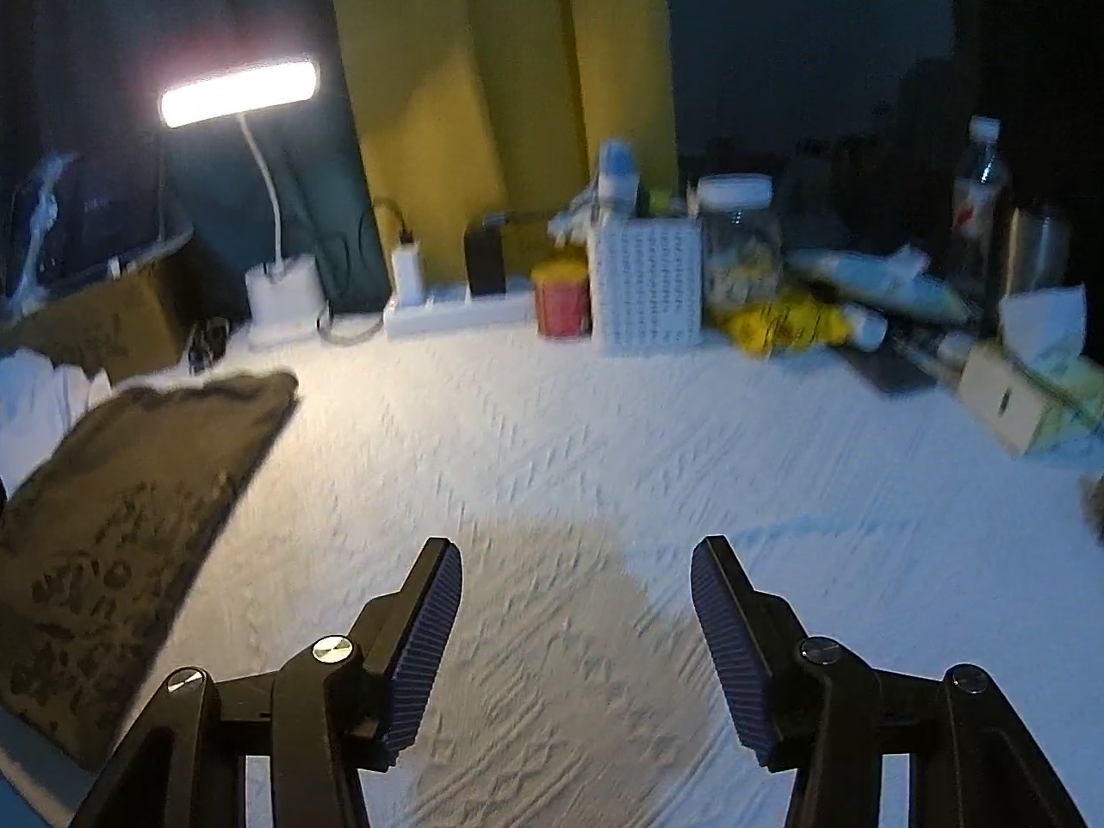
Any idea how wide the white perforated basket is? No need to be exact.

Approximately 0.10 m.

From the camera, how far is the white perforated basket? No need to be exact.

0.44 m, roughly.

How far does the camera sit from the desk lamp? No need to be exact.

About 0.55 m.

How far is the white perforated basket near 647,263 away from the desk lamp near 288,301? No need to be exact.

About 0.41 m, straight-line.

